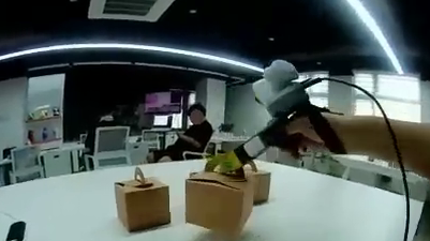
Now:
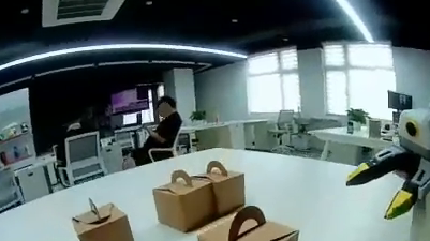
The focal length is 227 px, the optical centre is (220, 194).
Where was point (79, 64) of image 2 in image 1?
[118, 60]
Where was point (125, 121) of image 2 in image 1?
[156, 122]
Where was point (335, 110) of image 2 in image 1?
hidden
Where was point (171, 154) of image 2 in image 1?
[201, 157]
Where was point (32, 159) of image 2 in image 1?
[59, 142]
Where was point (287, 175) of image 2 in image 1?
[307, 185]
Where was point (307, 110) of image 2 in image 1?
hidden
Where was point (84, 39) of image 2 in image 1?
[125, 36]
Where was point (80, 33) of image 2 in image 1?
[123, 30]
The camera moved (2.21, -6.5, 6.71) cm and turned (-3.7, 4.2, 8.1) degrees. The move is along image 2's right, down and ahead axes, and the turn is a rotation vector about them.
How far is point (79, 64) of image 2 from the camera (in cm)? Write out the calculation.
Match in image 1: (118, 60)
Lens distortion: too large to triangulate
Depth by eye ≈ 354.5 cm
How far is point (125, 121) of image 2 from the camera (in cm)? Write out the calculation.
Match in image 1: (156, 122)
Lens distortion: too large to triangulate
Depth by eye ≈ 308.9 cm
